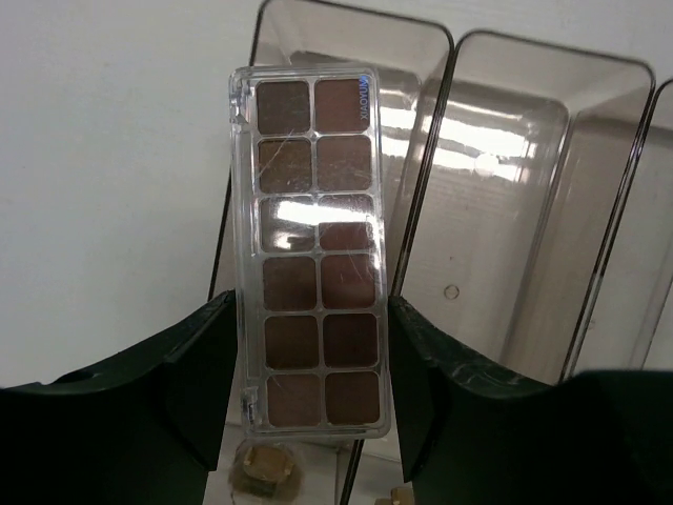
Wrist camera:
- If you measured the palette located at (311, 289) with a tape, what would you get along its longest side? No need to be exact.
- 0.13 m
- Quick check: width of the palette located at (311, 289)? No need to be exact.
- 0.05 m
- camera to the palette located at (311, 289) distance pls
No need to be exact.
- 0.15 m
